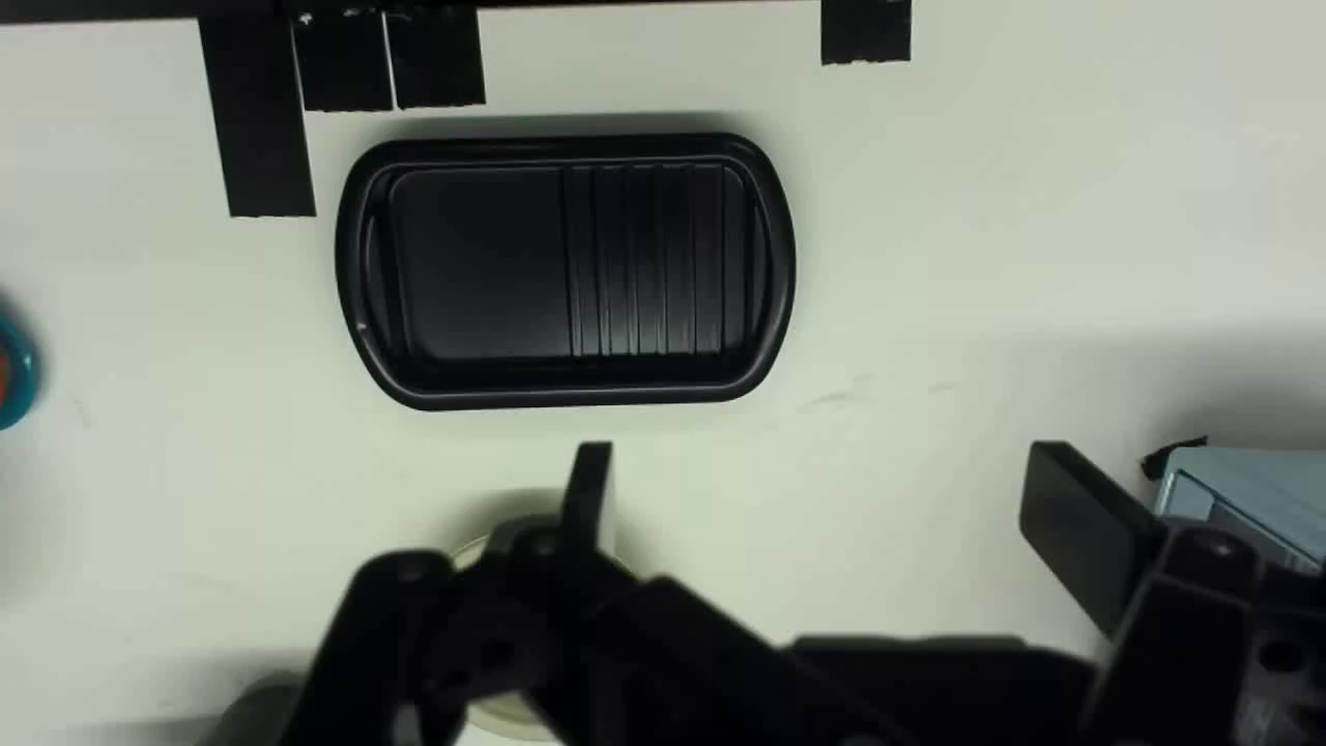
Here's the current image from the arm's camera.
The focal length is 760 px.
The black tray: how wide? Measure in cm. A rough figure will do. Digits only.

15

In the real world, how long is the black tray? Measure in cm. A rough figure will do. Digits only.

25

